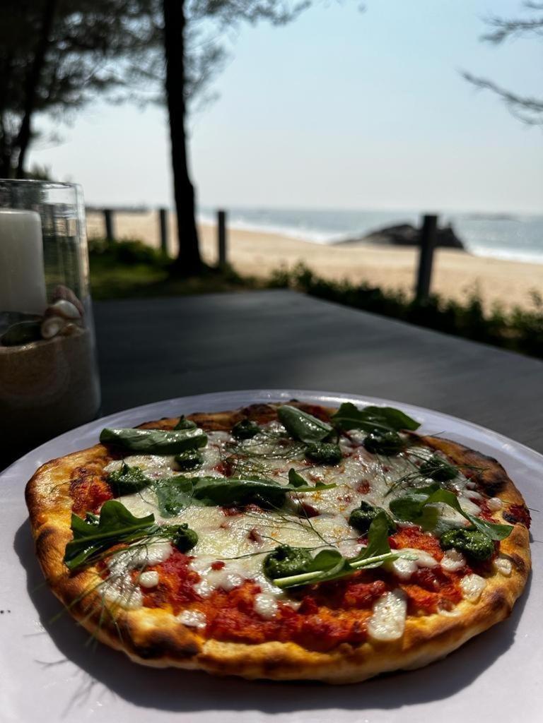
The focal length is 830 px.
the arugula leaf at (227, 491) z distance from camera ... 49.3 cm
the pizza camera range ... 46.5 cm
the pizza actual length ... 27.5 cm
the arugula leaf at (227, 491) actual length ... 10.7 cm
